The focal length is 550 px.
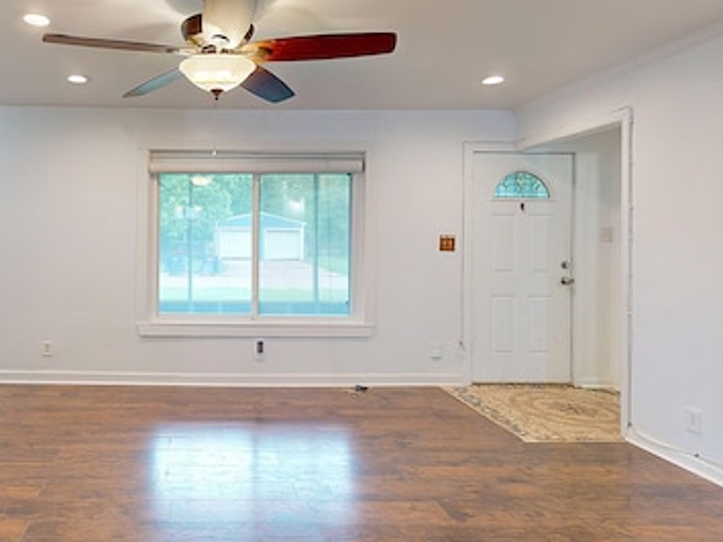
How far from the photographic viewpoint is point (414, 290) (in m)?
4.94

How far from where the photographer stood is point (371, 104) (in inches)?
182

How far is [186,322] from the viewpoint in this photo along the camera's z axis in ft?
15.1

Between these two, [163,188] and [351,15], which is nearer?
[351,15]

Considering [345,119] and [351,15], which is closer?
[351,15]

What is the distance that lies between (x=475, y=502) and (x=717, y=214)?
202 centimetres

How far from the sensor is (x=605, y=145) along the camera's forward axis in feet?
17.1

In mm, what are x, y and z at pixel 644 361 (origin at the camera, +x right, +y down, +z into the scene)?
(1708, 565, 3799)

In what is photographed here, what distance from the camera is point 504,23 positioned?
3.03 metres

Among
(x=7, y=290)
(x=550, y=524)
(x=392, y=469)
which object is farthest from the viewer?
(x=7, y=290)

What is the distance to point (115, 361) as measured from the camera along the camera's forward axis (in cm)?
443

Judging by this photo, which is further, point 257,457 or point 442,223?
point 442,223

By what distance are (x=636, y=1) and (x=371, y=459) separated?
2648 mm

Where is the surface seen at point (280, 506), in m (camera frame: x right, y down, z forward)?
(-0.39, 1.09, 2.54)

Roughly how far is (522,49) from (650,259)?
1.50 metres

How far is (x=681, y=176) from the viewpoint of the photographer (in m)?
3.54

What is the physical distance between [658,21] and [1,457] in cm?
420

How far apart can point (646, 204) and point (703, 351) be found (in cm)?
93

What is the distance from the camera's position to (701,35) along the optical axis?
332cm

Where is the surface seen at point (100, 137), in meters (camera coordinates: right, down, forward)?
(-2.19, -1.12, 4.36)

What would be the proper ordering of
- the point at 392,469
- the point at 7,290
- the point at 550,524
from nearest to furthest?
1. the point at 550,524
2. the point at 392,469
3. the point at 7,290

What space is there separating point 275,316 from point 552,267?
8.07 ft

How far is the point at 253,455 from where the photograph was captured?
10.2 ft
